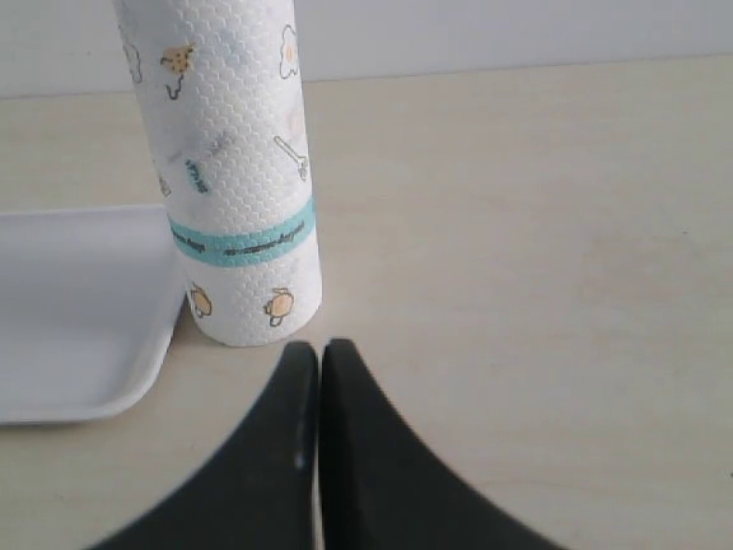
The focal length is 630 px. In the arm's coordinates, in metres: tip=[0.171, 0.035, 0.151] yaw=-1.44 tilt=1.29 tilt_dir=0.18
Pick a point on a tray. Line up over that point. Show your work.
Tray: pixel (50, 308)
Where the gripper would land: below the image
Error right in the image ≈ -0.198 m
Error up in the image ≈ 0.215 m
Image right, in the arm's axes = (cos(yaw), sin(yaw)) = (cos(-1.44), sin(-1.44)) = (0.130, -0.991)
Image up, in the arm's axes = (-sin(yaw), cos(yaw)) = (0.991, 0.130)
Move = error right · image right + error up · image up = -0.198 · (0.130, -0.991) + 0.215 · (0.991, 0.130) = (0.187, 0.224) m
Target = tip + move = (0.171, 0.035) + (0.187, 0.224) = (0.358, 0.259) m
Length of the move = √(0.187² + 0.224²) = 0.292 m
Lined up before moving (within 0.02 m)? 0.292 ≥ 0.02, so no
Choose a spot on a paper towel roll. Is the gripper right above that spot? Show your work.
Paper towel roll: pixel (205, 9)
Where the gripper would land: below the image
Error right in the image ≈ -0.046 m
Error up in the image ≈ 0.182 m
Image right, in the arm's axes = (cos(yaw), sin(yaw)) = (cos(-1.44), sin(-1.44)) = (0.130, -0.991)
Image up, in the arm's axes = (-sin(yaw), cos(yaw)) = (0.991, 0.130)
Move = error right · image right + error up · image up = -0.046 · (0.130, -0.991) + 0.182 · (0.991, 0.130) = (0.174, 0.069) m
Target = tip + move = (0.171, 0.035) + (0.174, 0.069) = (0.345, 0.104) m
Length of the move = √(0.174² + 0.069²) = 0.187 m
Lined up (within 0.02 m)? 0.187 ≥ 0.02, so no
